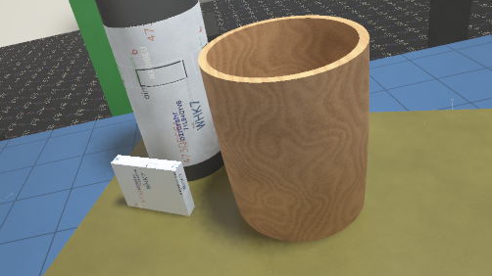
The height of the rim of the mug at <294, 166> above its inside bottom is 10.7 centimetres.
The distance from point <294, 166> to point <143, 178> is 11.3 centimetres.
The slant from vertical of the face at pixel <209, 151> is 0 deg.
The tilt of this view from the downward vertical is 56 deg.
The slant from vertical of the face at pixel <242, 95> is 0 deg.
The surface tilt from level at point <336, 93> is 90 deg.
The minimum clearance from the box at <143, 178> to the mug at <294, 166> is 2.8 centimetres.
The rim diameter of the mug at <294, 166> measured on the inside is 8.4 centimetres.
